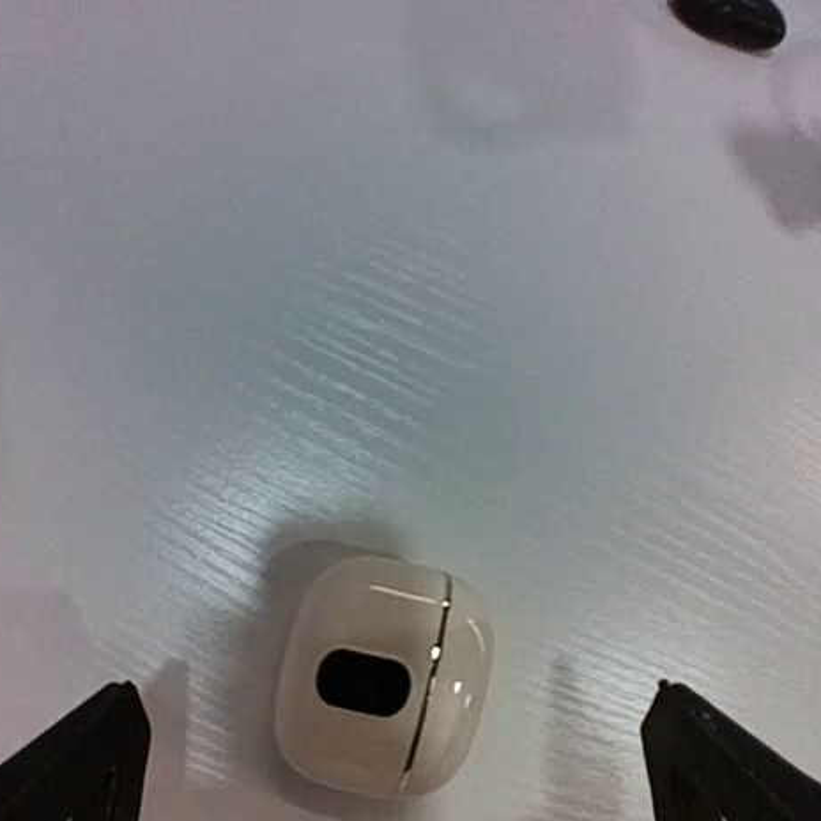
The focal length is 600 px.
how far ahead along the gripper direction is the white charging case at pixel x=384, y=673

21 millimetres.

